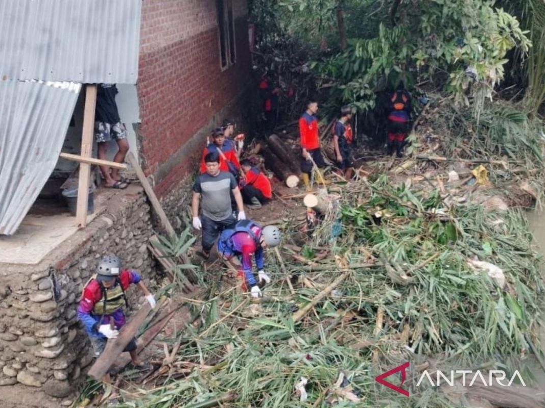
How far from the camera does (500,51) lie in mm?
9124

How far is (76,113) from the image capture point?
22.9 ft

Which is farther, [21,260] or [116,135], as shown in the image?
[116,135]

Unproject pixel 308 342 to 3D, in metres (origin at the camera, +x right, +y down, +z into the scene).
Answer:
(0.36, 1.39, 5.54)

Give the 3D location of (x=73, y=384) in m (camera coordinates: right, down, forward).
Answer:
(-1.93, 1.75, 5.40)

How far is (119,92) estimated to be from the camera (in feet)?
22.4

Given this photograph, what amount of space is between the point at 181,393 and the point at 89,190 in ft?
7.99

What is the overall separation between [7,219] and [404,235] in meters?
4.69

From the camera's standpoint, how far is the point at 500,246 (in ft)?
25.3

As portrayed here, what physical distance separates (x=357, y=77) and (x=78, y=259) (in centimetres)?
683

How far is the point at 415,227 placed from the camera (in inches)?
290

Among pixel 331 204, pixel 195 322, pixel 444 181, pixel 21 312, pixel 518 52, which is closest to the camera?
pixel 21 312

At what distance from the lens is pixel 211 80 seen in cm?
1011

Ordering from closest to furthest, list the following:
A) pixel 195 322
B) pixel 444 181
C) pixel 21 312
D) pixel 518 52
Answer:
1. pixel 21 312
2. pixel 195 322
3. pixel 444 181
4. pixel 518 52

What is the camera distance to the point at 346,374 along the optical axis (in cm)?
509

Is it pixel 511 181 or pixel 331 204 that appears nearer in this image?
pixel 331 204

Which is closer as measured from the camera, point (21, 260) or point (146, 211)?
point (21, 260)

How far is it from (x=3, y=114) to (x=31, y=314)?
2236 mm

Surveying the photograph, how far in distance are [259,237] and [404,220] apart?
2.29m

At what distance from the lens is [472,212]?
7.99 meters

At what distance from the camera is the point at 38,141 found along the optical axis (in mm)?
5752

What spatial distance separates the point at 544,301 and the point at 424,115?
501cm

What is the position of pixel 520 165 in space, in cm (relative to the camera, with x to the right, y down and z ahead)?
(482, -75, 1075)
